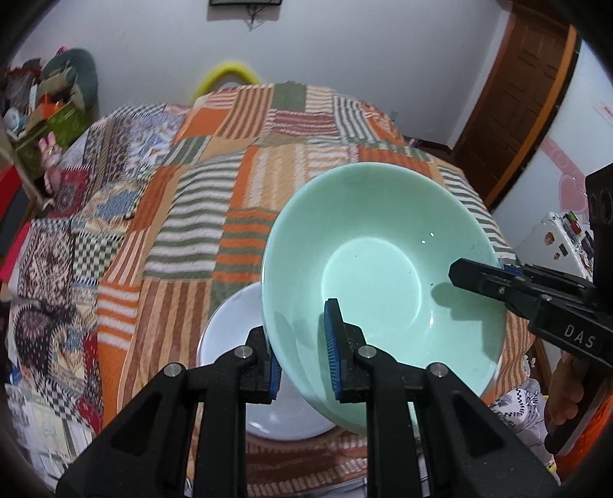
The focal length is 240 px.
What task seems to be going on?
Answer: A gripper is holding a bowl above a plate on a bed, either picking it up or putting it down.
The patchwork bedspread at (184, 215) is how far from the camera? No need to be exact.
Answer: 32 centimeters
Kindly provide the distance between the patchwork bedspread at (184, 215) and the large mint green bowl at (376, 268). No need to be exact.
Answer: 29 centimeters
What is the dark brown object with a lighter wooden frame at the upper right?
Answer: A door
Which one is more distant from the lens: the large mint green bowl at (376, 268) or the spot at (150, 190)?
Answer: the spot at (150, 190)
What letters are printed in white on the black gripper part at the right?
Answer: DAS
